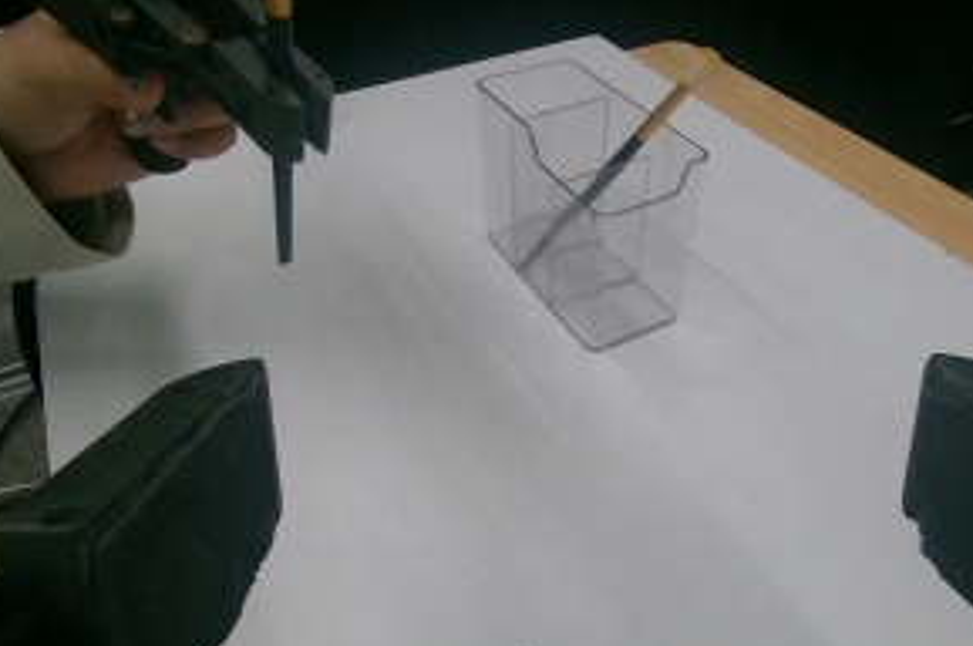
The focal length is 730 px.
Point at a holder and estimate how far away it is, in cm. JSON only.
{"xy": [624, 260], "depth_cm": 35.5}
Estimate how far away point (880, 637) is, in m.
0.28
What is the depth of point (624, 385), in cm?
37.1
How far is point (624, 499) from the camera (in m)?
0.32
